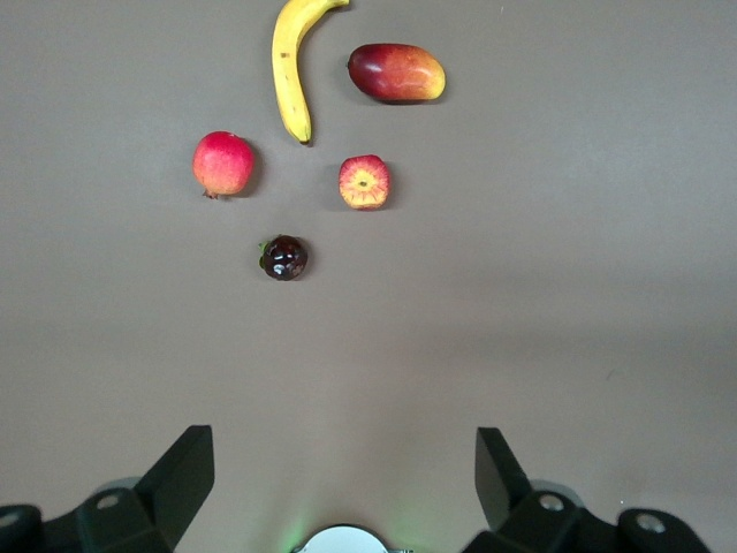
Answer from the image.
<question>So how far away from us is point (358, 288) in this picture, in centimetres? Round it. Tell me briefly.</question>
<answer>The camera sees point (358, 288) at a depth of 64 cm.</answer>
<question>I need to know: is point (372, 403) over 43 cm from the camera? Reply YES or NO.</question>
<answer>YES.</answer>
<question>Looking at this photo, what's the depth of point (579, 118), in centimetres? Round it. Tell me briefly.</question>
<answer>The distance from the camera to point (579, 118) is 59 cm.</answer>
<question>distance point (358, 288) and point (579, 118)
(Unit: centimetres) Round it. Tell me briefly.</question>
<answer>The 3D distance between point (358, 288) and point (579, 118) comes to 38 cm.</answer>
